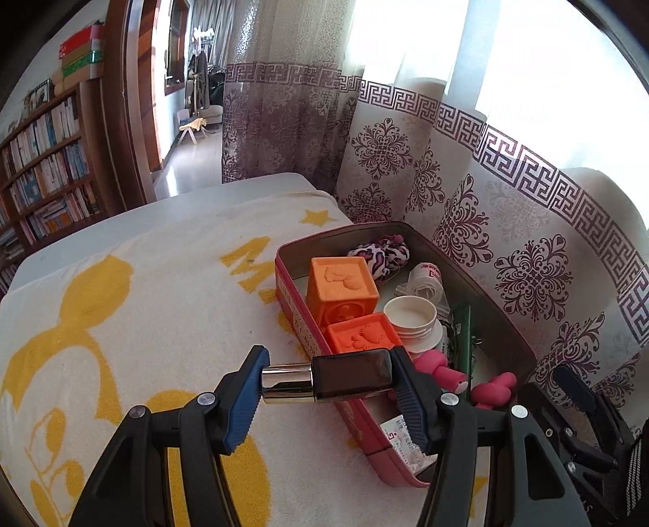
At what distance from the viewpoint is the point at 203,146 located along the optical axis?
98.89 inches

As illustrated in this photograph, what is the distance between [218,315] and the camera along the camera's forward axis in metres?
0.246

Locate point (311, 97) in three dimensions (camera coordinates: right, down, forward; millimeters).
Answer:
(-36, -394, 414)

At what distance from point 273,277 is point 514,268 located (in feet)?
1.025

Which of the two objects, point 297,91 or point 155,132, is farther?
point 155,132

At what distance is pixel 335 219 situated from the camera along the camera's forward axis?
0.388 metres

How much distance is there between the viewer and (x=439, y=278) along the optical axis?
0.793ft

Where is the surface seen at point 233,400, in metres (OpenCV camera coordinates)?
(-0.031, 0.037, 0.071)

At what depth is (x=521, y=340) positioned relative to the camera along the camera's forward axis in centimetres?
19.2

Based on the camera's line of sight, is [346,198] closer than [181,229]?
No

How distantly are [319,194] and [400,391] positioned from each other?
40.6 centimetres

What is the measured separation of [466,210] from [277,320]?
251 mm

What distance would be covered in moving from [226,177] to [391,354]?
0.642 m

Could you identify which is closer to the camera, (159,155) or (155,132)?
(155,132)

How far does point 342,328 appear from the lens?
19.0 cm

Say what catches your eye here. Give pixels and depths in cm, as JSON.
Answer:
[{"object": "white-and-yellow towel", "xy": [162, 292], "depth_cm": 25.6}, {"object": "lipstick", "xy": [349, 375], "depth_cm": 9.7}, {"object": "bandage roll", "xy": [424, 280], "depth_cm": 23.5}, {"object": "leopard-print pouch", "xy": [383, 256], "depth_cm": 27.7}]

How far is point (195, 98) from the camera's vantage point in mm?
2405

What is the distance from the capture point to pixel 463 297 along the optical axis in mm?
256
